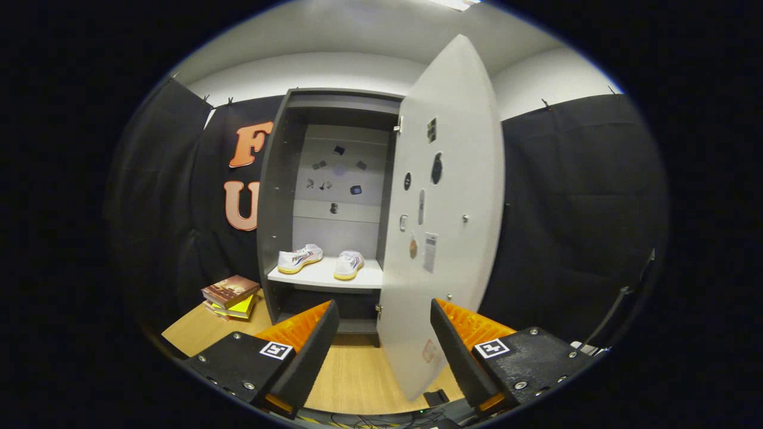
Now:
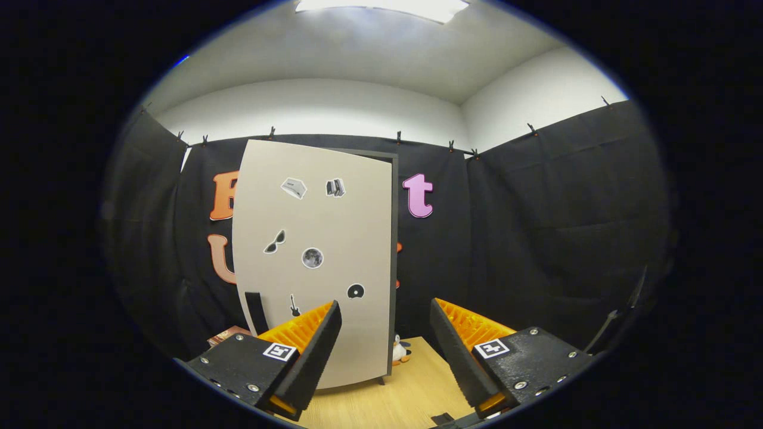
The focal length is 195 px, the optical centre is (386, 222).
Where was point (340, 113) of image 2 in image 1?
[363, 80]
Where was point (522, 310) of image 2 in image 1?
[532, 280]
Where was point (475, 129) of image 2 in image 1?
[495, 104]
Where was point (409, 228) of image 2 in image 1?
hidden
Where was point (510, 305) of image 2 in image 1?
[519, 272]
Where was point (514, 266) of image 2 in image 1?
[526, 231]
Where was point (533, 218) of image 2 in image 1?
[546, 183]
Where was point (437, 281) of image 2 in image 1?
hidden
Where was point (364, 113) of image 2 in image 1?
[386, 81]
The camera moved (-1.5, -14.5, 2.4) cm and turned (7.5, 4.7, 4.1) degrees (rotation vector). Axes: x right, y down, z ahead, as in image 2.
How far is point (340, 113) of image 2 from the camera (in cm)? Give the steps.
In image 1: (363, 80)
Lens distortion: too large to triangulate
Depth by eye ≈ 118.2 cm
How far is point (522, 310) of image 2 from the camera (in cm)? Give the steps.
In image 1: (532, 280)
Lens distortion: too large to triangulate
Depth by eye ≈ 70.4 cm
